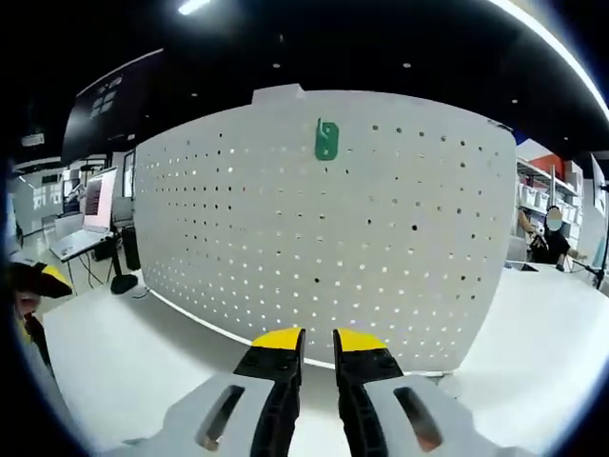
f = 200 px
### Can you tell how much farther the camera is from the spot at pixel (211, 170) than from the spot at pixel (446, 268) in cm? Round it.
6 cm

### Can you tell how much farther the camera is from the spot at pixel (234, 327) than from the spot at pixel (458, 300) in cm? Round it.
10 cm

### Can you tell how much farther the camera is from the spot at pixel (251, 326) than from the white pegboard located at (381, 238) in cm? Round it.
8 cm

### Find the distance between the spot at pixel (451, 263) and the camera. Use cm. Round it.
19 cm

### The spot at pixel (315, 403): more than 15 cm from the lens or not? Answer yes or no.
Yes

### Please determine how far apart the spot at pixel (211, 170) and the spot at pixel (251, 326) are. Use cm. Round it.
24 cm

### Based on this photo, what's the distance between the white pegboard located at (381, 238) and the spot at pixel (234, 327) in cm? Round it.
28 cm

